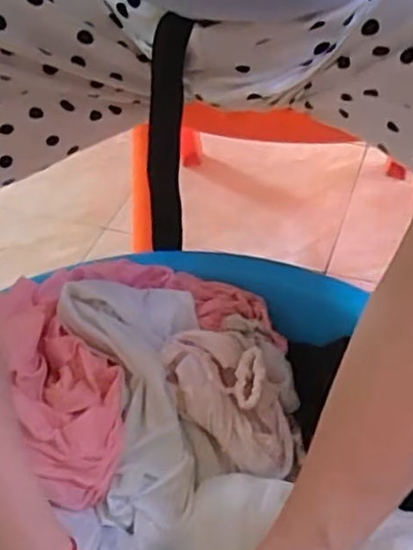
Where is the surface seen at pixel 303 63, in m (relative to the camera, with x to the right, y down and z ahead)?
(0.068, -0.149, 0.477)

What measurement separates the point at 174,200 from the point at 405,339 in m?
0.294

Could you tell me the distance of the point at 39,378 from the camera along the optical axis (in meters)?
0.470

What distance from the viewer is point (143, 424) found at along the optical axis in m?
0.476

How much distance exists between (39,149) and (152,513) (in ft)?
0.969

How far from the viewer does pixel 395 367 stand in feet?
1.058

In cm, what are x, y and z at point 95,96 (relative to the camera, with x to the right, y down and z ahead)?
(-8.7, -14.1, 52.9)

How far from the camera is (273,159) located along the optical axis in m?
1.009

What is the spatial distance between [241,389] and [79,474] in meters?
0.129

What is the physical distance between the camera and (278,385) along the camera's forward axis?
0.519 metres

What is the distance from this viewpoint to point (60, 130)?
540mm

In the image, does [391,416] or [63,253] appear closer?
[391,416]

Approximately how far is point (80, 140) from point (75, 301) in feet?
0.480

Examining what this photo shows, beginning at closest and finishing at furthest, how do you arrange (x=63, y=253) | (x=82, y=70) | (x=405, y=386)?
(x=405, y=386) < (x=82, y=70) < (x=63, y=253)

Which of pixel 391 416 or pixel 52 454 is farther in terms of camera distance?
pixel 52 454

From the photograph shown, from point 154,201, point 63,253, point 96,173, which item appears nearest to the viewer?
point 154,201

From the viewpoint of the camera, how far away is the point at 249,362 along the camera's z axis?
19.78 inches

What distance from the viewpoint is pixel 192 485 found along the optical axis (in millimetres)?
472

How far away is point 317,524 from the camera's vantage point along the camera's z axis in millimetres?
350

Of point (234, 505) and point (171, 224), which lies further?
point (171, 224)

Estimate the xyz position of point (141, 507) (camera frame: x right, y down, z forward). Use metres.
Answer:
(-0.045, 0.161, 0.460)

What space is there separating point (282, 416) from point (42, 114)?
0.969 feet

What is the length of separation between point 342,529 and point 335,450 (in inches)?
1.55
